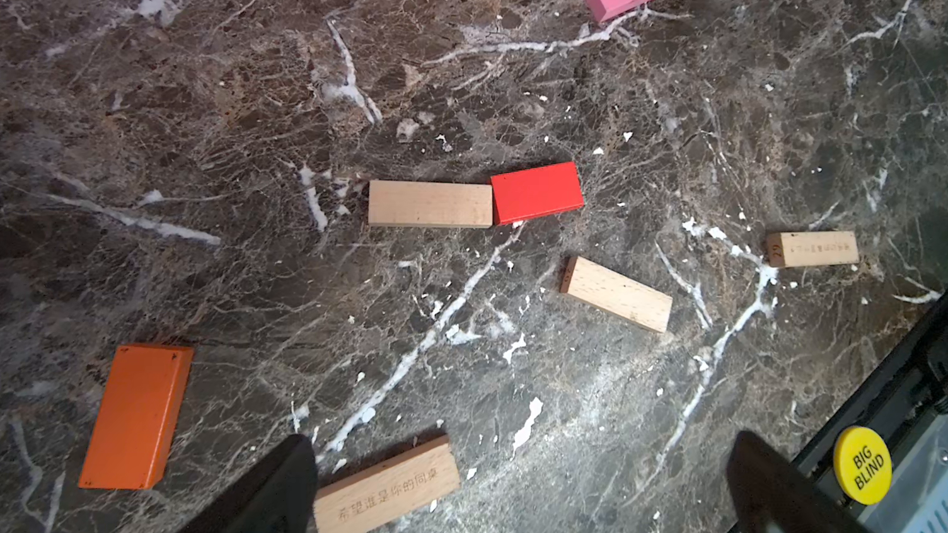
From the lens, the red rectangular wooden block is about 28.0 centimeters away.
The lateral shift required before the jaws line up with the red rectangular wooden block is 1.3 centimeters right.
